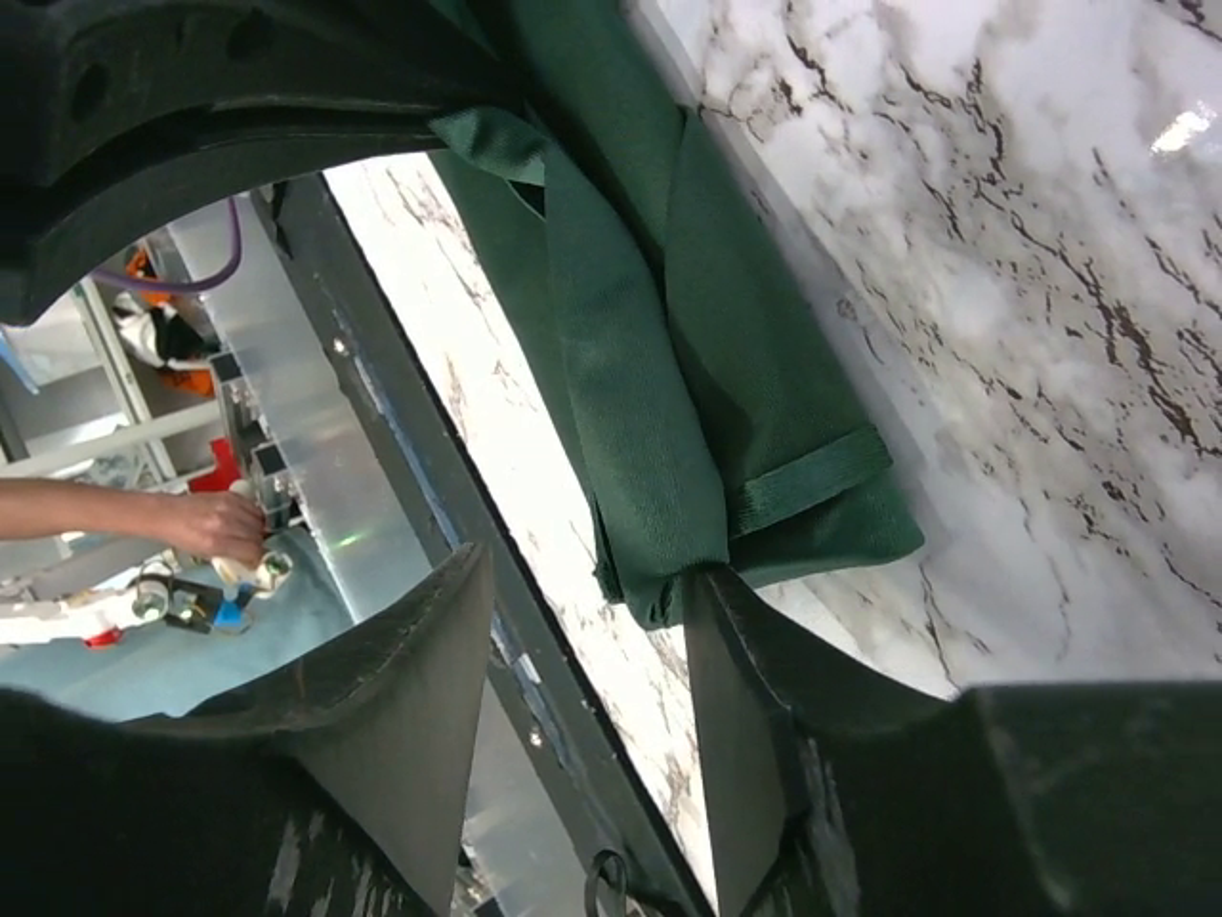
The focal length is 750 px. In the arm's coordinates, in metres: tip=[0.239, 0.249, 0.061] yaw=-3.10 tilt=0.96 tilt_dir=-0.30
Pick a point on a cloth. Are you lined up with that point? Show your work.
Cloth: pixel (718, 438)
Spot straight below the gripper: (755, 476)
Gap right in the image ~ 0.009 m (as if seen from straight overhead; perspective puts the point's pixel left of the landing spot)
Gap up in the image ~ 0.024 m
Image right, in the arm's axes = (cos(yaw), sin(yaw)) = (cos(-3.10), sin(-3.10)) = (-0.999, -0.042)
Image up, in the arm's axes = (-sin(yaw), cos(yaw)) = (0.042, -0.999)
Move = gap right * image right + gap up * image up = 0.009 * (-0.999, -0.042) + 0.024 * (0.042, -0.999) = (-0.008, -0.024) m
Goal = tip + move = (0.239, 0.249) + (-0.008, -0.024) = (0.231, 0.225) m
Length of the move = sqrt((-0.008)**2 + (-0.024)**2) = 0.025 m
Lined up (within 0.02 m)? 0.025 >= 0.02, so no
